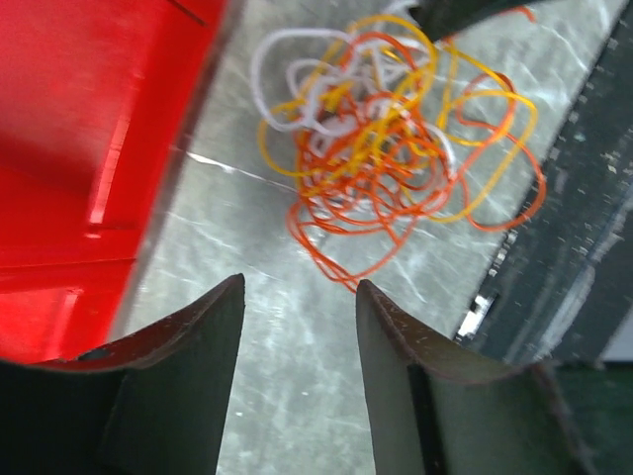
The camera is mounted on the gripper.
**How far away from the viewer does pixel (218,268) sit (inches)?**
Roughly 8.6 in from the viewpoint.

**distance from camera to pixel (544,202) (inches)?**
About 9.3 in.

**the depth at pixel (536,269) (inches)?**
The camera is 9.9 in from pixel (536,269).

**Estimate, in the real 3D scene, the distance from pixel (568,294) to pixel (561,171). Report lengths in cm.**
Roughly 8.5 cm in a straight line.

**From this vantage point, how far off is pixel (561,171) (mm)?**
Maybe 232 mm.

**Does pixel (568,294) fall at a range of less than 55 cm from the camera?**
Yes.

